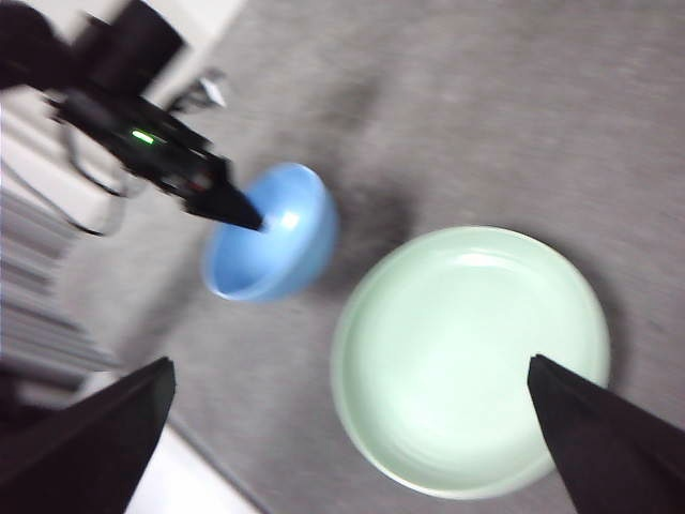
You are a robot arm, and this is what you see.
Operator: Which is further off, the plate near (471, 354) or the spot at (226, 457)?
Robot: It would be the spot at (226, 457).
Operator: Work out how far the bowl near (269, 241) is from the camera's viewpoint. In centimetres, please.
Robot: Roughly 48.9 cm.
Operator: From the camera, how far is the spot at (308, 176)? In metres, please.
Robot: About 0.436 m from the camera.
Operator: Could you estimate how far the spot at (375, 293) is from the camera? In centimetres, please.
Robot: Depth: 41.1 cm.
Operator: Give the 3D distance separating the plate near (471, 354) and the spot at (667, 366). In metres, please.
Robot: 0.125 m
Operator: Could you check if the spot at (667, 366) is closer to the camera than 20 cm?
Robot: No.
